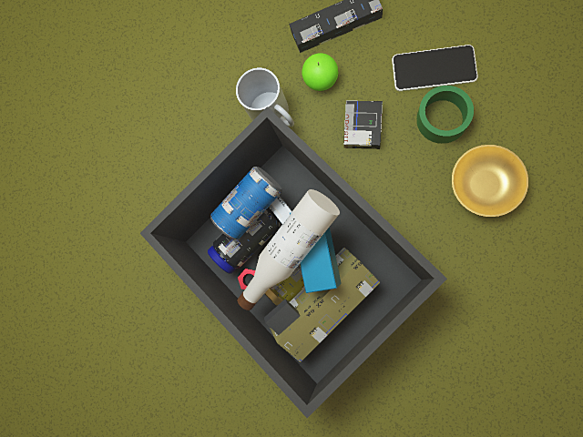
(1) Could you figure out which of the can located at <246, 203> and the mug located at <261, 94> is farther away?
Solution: mug
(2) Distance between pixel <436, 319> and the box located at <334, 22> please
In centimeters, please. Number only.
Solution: 60.2
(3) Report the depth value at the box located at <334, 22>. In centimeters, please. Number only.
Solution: 96.6
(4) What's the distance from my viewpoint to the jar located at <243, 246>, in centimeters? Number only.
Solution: 90.0
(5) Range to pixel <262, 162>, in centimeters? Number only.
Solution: 96.9
